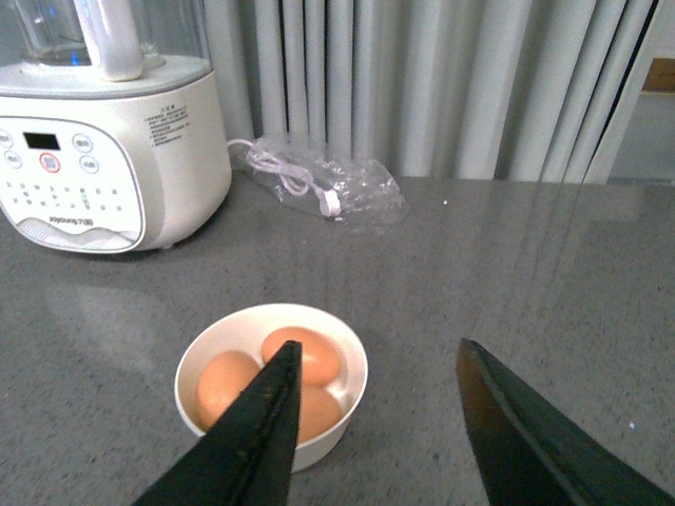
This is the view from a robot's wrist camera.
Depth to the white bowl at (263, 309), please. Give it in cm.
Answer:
30.9cm from the camera.
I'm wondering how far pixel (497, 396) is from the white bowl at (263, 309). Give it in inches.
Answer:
Roughly 9.6in in a straight line.
